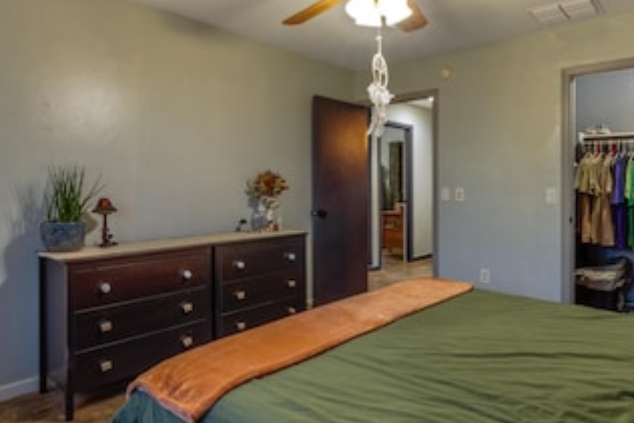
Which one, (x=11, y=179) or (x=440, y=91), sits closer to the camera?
(x=11, y=179)

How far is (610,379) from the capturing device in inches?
55.6

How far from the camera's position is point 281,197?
4.12 m

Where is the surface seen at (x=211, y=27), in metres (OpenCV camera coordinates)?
(-0.81, -1.41, 3.43)

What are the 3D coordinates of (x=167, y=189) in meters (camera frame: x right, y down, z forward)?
(-1.07, -0.17, 3.27)

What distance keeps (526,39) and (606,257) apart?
2.21m

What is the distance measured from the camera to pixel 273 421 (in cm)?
117

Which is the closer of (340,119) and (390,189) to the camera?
(340,119)

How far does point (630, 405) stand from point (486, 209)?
2788 millimetres

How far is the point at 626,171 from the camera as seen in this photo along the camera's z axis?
3961 millimetres

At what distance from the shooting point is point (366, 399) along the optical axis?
1287mm

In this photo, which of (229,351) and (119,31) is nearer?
(229,351)

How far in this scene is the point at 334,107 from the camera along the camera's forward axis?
4.40m

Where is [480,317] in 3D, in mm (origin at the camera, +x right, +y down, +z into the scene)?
(658, 423, 2002)

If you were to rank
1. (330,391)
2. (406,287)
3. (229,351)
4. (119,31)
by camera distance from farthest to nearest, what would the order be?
(119,31)
(406,287)
(229,351)
(330,391)

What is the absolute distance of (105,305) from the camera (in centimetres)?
251

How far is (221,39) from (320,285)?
2304 millimetres

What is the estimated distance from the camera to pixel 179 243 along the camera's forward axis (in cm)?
293

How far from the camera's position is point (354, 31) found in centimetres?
355

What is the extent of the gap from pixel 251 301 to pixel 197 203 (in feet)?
2.72

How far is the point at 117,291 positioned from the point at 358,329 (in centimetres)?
144

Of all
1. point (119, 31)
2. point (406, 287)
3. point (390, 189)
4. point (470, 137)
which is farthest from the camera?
point (390, 189)

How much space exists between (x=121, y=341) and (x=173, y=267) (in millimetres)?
486
